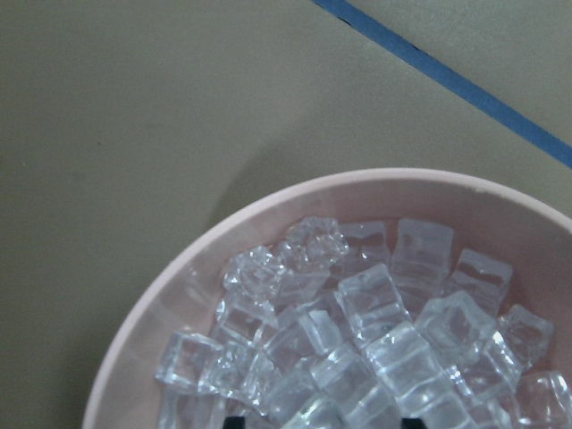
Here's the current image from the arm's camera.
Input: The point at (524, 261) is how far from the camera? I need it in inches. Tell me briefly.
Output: 6.5 in, roughly.
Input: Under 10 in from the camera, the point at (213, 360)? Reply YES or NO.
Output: YES
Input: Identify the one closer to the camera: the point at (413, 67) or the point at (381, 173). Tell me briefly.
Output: The point at (381, 173), by the look of it.
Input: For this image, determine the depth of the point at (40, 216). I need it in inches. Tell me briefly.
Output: Roughly 8.9 in from the viewpoint.
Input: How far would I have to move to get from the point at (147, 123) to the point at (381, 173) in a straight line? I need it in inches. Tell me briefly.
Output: ~5.8 in
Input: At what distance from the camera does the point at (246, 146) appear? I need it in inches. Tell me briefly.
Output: That's 8.9 in.
